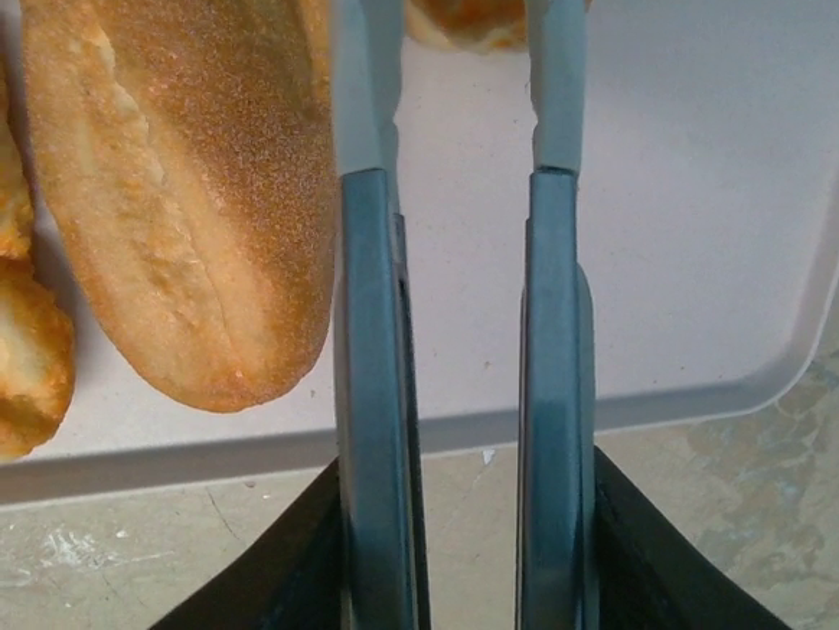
I'm aiming for the oblong loaf at pixel (x=178, y=100): left or right from here? Pretty sure it's left.
I'm aiming for the tray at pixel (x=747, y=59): left or right from here? Pretty sure it's right.
Quick one: depth of the tray? I'd say 20.7cm.
